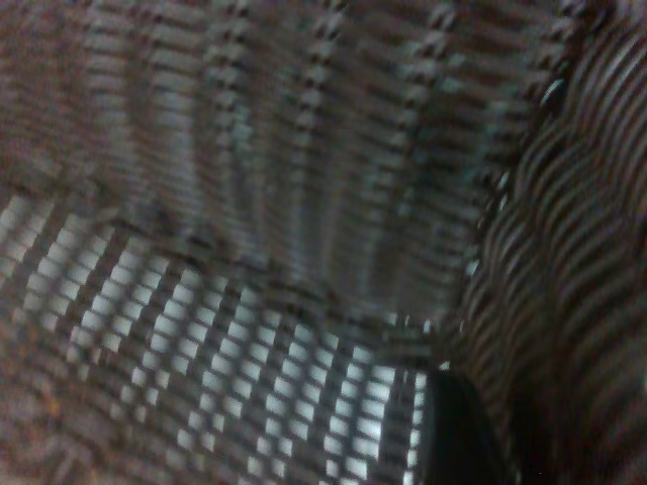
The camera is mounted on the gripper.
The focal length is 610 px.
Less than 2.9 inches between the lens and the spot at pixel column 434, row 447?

No

